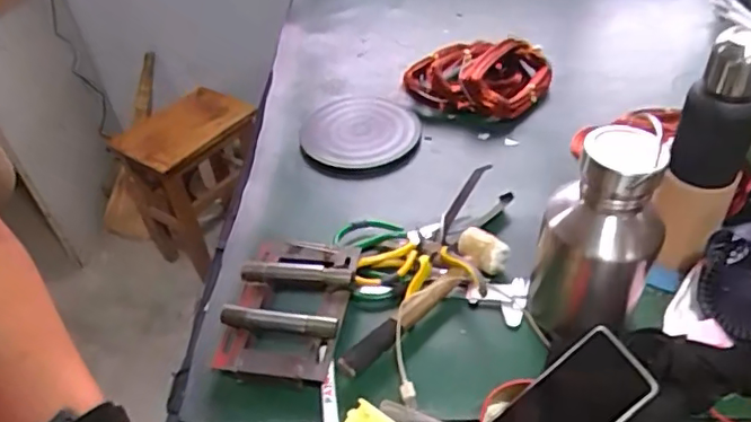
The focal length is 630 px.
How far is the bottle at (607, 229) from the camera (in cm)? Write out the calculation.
Endpoints: (613, 124), (565, 345)
Physical size: about 24.1 cm
Size in the image = sqrt((613 - 565)^2 + (345 - 124)^2) = 226 px
Distance = focal length * physical size / size in the image = 630 * 24.1 / 226 = 67.2 cm
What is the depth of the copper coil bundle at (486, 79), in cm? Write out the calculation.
Endpoints: (402, 78), (552, 78)
Physical size: about 25.6 cm
Size in the image = 552 - 402 = 150 px
Distance = focal length * physical size / size in the image = 630 * 25.6 / 150 = 107.5 cm
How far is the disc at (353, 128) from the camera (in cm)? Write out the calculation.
Endpoints: (300, 133), (421, 133)
Physical size: about 20.1 cm
Size in the image = 421 - 300 = 121 px
Distance = focal length * physical size / size in the image = 630 * 20.1 / 121 = 104.7 cm
